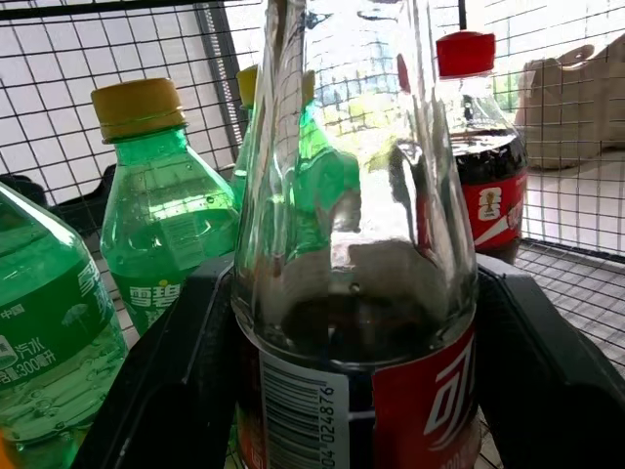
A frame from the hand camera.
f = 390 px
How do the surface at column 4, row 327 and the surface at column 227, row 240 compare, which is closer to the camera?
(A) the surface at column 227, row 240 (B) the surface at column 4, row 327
B
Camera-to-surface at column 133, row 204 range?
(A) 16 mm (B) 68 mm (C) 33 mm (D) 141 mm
D
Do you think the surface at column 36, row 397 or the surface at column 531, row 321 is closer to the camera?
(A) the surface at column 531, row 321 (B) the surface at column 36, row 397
A
